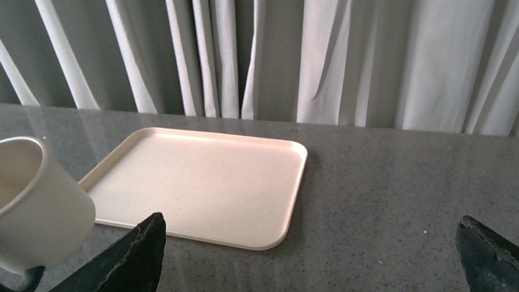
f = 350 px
lateral gap from the jaws to the plate at (202, 186)	left by 123mm
hand lateral shift for the mug at (40, 204)	left by 171mm
the mug at (40, 204) depth along approach from fingertips	106mm
the plate at (202, 186) depth from viewpoint	497mm
